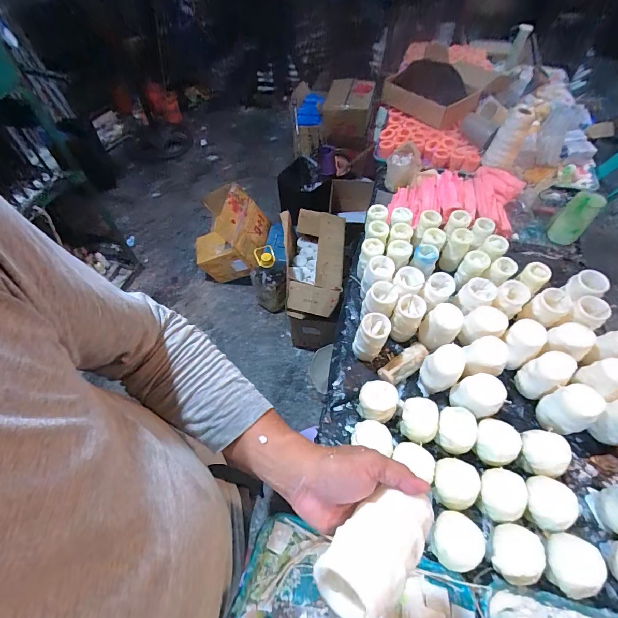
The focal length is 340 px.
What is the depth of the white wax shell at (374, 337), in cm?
70.4
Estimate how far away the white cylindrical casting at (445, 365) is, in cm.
67.4
